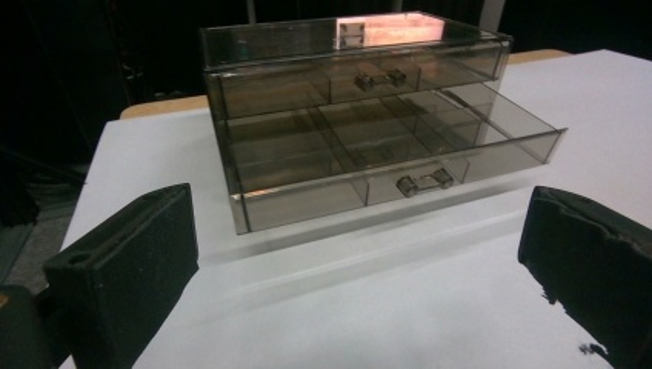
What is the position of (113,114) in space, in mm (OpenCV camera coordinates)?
(-824, -271, 1289)

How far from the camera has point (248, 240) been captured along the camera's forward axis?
0.229m

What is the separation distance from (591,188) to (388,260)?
19.4cm

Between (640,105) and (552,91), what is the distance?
0.305 ft

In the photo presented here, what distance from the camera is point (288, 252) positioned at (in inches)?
8.66

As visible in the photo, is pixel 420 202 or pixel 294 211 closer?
pixel 294 211

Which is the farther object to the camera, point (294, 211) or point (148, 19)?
point (148, 19)

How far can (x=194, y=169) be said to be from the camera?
29.8cm

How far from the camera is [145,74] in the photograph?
1.678m

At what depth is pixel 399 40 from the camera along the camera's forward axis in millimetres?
258

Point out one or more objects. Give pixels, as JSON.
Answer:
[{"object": "bottom drawer", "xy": [399, 157]}]

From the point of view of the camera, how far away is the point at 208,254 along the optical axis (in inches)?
8.63

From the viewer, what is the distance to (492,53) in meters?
0.258

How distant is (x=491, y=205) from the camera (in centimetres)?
25.5

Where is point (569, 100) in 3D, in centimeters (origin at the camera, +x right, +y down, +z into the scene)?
(30.7, -10.4, 41.3)

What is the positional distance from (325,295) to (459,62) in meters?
0.198

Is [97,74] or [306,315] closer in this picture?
[306,315]

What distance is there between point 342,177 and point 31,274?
3.986 ft
